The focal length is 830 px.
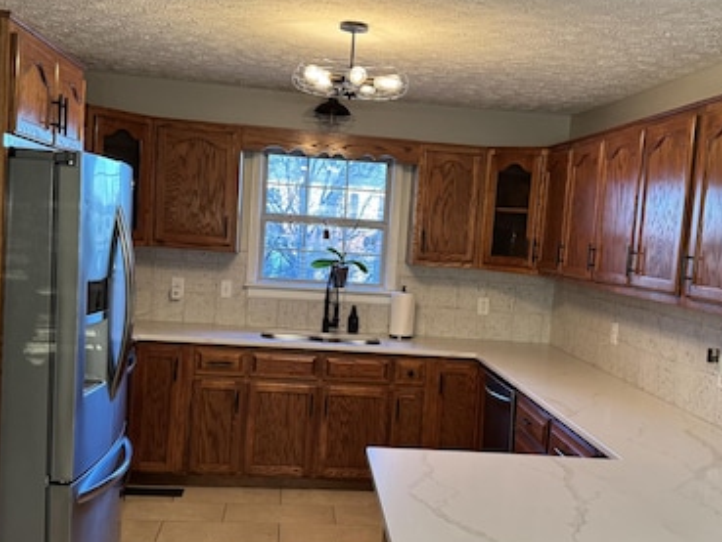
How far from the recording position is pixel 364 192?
5.28 m

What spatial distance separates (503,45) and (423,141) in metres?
1.63

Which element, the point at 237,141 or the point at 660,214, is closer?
the point at 660,214

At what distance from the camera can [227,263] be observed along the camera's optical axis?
5.12m

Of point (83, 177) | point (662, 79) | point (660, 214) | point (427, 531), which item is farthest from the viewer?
point (662, 79)

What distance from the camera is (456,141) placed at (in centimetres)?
506

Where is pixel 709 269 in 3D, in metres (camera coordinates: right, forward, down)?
(1.14, 2.69, -0.01)

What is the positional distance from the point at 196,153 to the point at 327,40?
5.03ft

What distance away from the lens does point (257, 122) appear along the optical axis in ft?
16.1

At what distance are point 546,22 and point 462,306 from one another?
8.50 feet

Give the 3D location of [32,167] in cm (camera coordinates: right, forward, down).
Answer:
(-95, 247, -30)

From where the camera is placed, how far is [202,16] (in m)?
3.22

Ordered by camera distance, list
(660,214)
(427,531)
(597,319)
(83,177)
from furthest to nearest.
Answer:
(597,319) → (660,214) → (83,177) → (427,531)

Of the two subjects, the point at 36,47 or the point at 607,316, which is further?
the point at 607,316

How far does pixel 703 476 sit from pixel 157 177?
131 inches

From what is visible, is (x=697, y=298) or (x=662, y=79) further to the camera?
(x=662, y=79)

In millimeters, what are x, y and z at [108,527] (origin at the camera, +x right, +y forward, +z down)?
(-904, 3000, 921)

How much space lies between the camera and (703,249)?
2.74 m

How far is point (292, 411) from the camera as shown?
461 centimetres

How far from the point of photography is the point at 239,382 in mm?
4568

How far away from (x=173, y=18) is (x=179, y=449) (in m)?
2.34

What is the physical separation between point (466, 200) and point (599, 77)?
4.20 feet

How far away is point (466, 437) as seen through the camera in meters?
4.63
